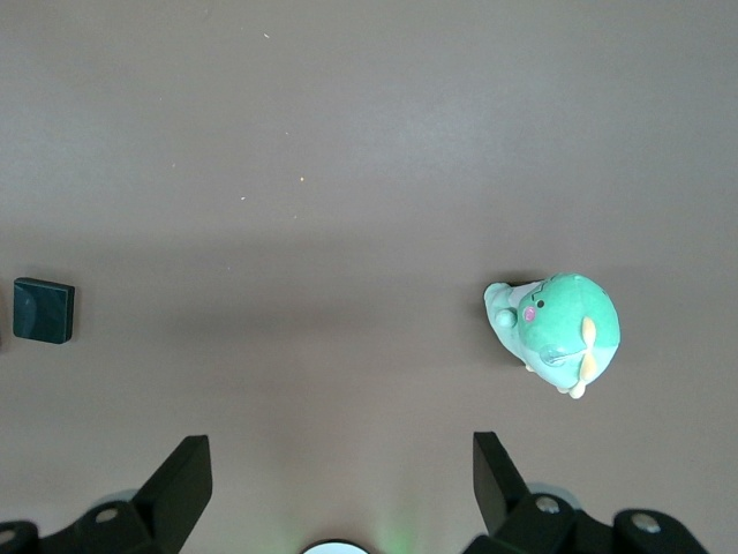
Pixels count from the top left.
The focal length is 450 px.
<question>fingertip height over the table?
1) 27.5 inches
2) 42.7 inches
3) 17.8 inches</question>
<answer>3</answer>
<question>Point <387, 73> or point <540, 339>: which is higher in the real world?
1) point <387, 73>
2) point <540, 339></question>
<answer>2</answer>
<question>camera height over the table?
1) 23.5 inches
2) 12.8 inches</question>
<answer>1</answer>
